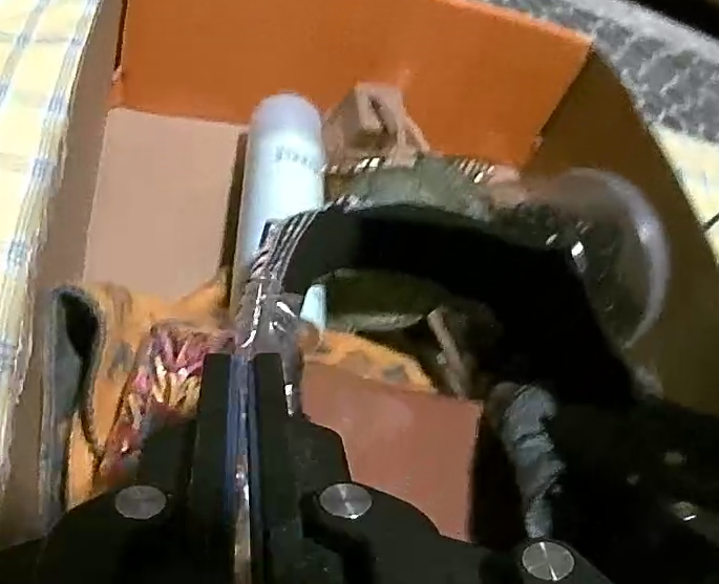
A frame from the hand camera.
How much extra depth does point 436,373 have over point 609,330?
0.049 m.
Work out how far point 127,161 is from the camera's viewpoint.
0.269 m.
Depth-wise, point 535,163 or point 314,469: which comes first?
Point 314,469.
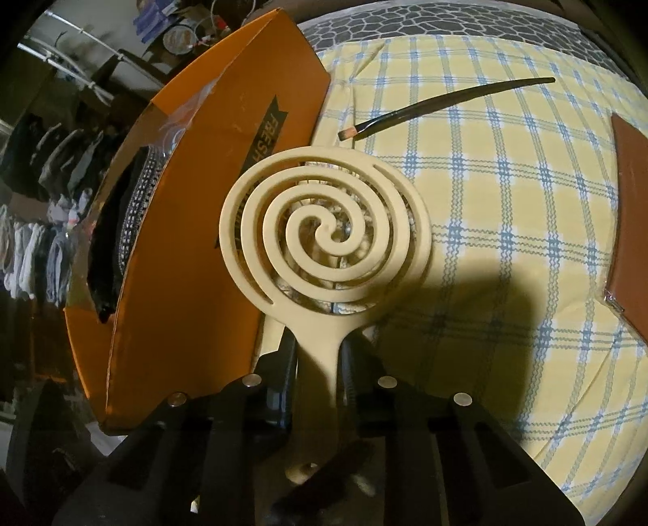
How much extra depth does point 437,167 have over point 341,280?
0.020 m.
Work out how far point 438,302 is from the camera's viewpoint.
0.107 m.
Depth-wise, point 510,202 or point 348,422: which comes first?
Point 348,422.
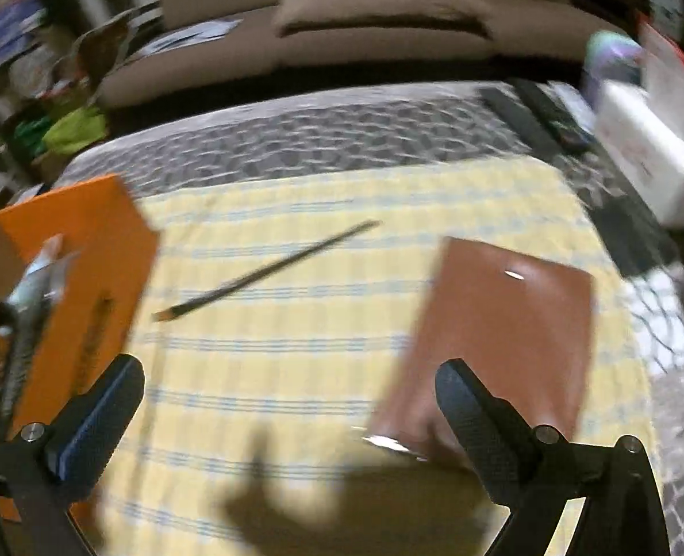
Work out how far point 126,266 is from the camera's viewpoint.
0.260 m.
Depth-wise, point 104,34 or point 188,512: which comes first?
Point 188,512.
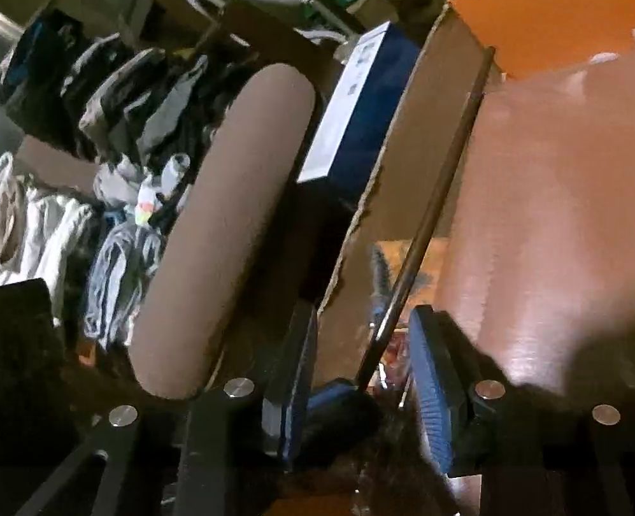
Work out how far point 371,21 is from the camera's viewpoint.
1.191 m.
Depth-wise, point 130,416 or point 339,154: which comes first?
Point 130,416.
